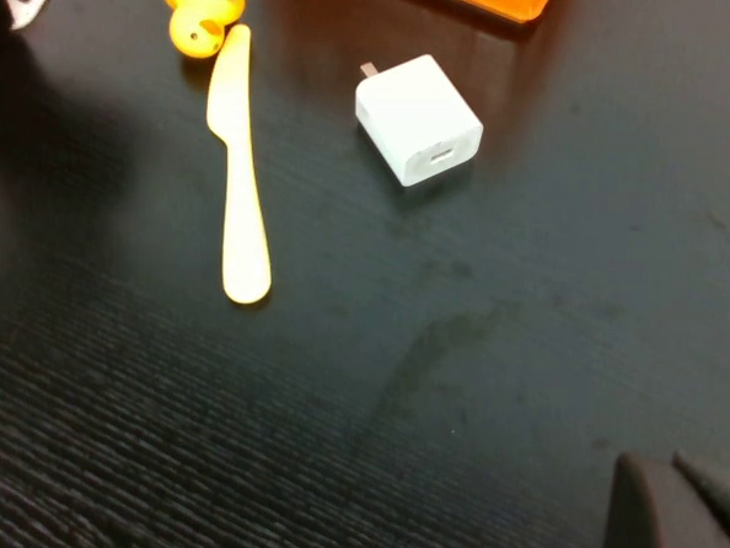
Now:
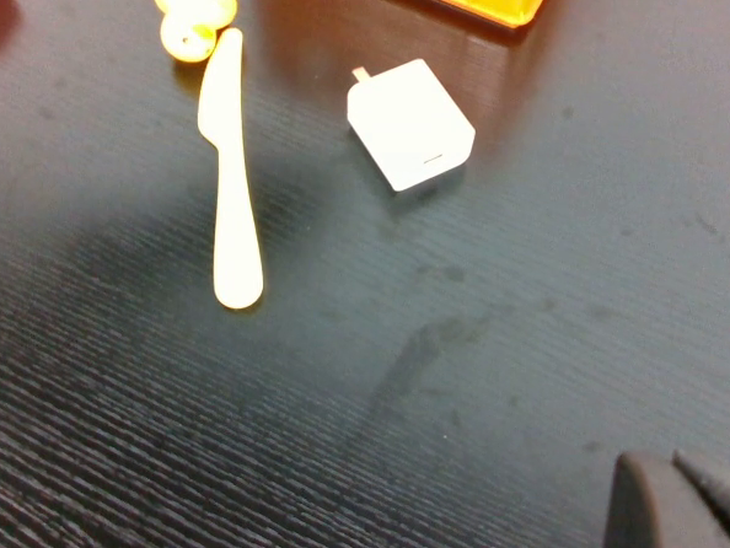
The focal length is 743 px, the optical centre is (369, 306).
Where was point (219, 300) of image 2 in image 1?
[227, 295]
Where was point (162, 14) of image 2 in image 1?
[171, 10]
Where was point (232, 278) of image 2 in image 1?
[240, 272]
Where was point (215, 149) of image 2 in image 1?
[224, 144]
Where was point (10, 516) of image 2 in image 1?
[20, 510]
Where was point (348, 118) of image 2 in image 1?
[356, 114]
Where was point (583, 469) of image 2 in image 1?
[591, 466]
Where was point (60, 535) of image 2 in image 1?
[70, 529]
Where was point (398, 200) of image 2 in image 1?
[406, 197]
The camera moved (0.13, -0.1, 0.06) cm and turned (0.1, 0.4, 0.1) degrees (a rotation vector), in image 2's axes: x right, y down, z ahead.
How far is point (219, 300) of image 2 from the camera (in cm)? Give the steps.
In image 1: (227, 295)
Lens distortion: small
Corrected for the turn = (227, 295) rotated by (-0.1, -0.4, -0.1) degrees = (222, 297)
Shift in x = 222 - 219 = 3 px, too small to triangulate
Depth ≈ 35.5 cm
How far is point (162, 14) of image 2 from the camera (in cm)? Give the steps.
In image 1: (171, 10)
Lens distortion: small
Corrected for the turn = (171, 10) rotated by (-0.1, -0.4, -0.1) degrees = (165, 11)
Shift in x = 165 - 162 = 3 px, too small to triangulate
Depth ≈ 43.4 cm
